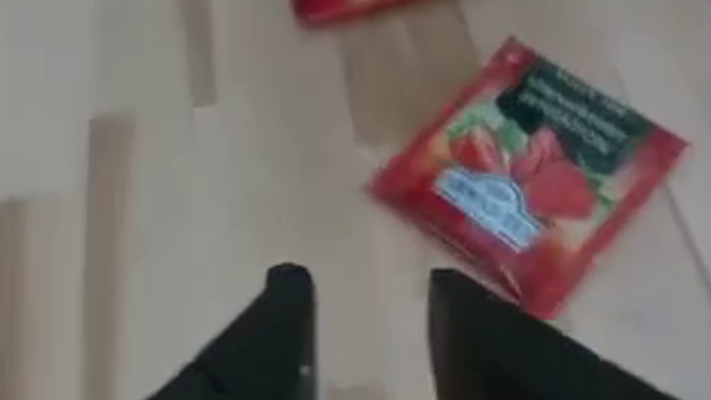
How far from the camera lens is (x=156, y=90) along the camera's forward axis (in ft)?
0.807

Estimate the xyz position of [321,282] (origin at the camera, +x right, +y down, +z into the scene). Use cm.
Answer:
(-1.0, 2.3, 21.2)

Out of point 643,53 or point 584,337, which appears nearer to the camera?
point 584,337

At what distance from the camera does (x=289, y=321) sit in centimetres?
8.6

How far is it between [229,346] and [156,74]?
0.188 metres

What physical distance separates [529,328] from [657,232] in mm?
149

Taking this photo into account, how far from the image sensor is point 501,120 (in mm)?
238

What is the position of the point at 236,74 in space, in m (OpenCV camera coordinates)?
(-0.041, -0.043, 0.249)

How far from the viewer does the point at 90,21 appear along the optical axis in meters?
0.262

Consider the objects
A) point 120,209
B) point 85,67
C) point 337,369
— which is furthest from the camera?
point 85,67

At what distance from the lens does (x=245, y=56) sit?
0.831 feet

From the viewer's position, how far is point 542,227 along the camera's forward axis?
8.64 inches

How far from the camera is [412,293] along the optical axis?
0.210 meters

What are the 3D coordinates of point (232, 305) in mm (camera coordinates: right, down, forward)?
(-35, 29, 208)

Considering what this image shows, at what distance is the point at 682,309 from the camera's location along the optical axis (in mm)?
208

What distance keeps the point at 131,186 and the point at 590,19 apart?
6.52 inches

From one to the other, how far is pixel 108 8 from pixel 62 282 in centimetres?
10.9

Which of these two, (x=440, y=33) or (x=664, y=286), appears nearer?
(x=664, y=286)

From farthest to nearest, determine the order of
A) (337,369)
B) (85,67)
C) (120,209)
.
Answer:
(85,67)
(120,209)
(337,369)

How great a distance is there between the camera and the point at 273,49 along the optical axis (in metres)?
0.254

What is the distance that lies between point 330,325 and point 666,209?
104mm

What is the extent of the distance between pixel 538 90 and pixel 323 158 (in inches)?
2.90

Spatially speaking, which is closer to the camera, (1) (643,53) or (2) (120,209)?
(2) (120,209)
